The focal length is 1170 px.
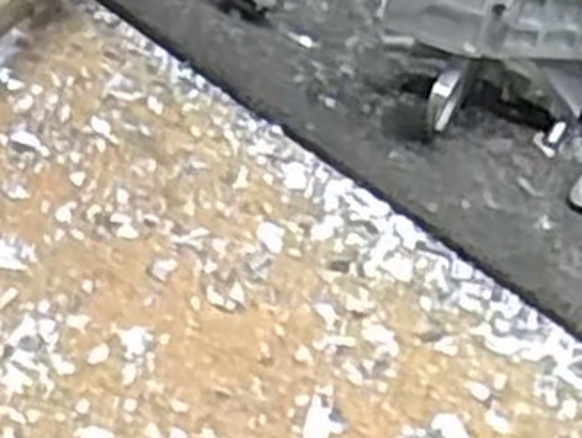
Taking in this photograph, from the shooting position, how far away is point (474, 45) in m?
0.411

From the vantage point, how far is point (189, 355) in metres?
0.393

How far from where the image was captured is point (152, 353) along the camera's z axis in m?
0.392

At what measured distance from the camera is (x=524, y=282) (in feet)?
1.341

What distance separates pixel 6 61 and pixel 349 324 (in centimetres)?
17.8

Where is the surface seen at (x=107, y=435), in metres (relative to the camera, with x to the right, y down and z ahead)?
(-0.058, 0.069, 0.374)

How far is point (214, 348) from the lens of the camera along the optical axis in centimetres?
39.6

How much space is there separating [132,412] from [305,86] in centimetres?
14.9

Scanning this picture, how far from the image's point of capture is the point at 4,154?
0.438 meters

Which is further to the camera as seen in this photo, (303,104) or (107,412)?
(303,104)

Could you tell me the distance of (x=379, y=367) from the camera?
39.5 cm

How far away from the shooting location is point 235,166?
43.8 centimetres

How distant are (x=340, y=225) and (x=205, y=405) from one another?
0.280 feet

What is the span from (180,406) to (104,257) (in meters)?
0.064

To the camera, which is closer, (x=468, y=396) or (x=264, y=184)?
(x=468, y=396)

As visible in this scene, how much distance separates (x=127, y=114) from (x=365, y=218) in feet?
0.333

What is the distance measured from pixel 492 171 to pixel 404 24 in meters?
0.075

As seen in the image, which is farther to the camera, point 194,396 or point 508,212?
point 508,212

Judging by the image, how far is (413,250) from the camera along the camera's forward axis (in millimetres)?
421

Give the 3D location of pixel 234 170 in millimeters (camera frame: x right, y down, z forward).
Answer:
(-21, -18, 438)

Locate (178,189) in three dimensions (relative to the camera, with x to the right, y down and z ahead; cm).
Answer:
(-4.1, -1.1, 43.2)
